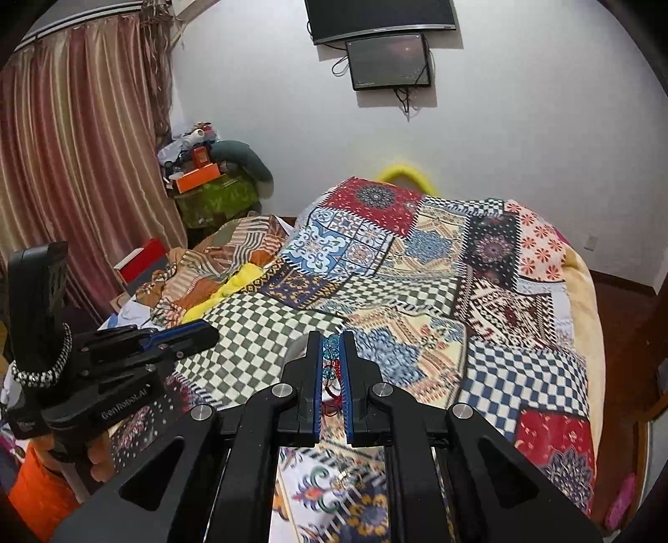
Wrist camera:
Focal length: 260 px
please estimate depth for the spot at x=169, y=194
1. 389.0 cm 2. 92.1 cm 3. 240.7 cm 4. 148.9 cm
4
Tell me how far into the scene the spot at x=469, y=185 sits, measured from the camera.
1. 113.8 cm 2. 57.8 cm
1
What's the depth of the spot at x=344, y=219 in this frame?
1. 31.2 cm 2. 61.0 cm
2
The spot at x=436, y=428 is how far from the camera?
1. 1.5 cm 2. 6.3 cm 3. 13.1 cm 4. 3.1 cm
2
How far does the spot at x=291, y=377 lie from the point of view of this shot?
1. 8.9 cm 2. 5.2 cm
1
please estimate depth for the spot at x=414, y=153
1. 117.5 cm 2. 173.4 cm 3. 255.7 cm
1
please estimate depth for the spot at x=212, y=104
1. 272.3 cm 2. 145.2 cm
2
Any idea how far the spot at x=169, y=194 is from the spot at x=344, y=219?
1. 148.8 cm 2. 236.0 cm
1
